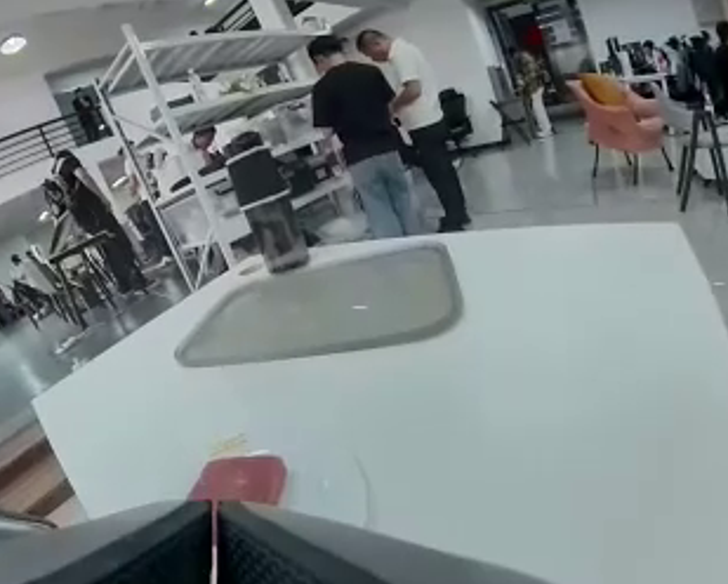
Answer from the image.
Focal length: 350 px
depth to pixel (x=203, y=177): 1.86 m
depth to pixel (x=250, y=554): 0.07 m
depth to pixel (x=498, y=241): 0.53 m
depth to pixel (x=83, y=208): 2.50 m
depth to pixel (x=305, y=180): 2.80 m
